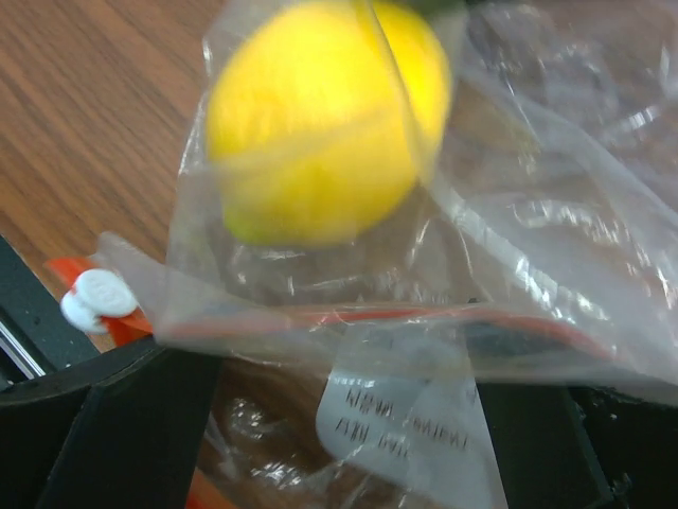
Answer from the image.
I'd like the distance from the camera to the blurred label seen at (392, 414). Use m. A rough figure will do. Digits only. 0.15
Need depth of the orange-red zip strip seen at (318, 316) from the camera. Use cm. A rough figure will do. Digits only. 15
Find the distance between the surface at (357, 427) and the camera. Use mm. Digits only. 149
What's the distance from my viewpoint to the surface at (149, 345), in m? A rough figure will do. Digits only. 0.10
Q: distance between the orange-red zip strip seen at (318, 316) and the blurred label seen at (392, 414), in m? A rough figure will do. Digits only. 0.04
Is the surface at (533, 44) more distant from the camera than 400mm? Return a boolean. false
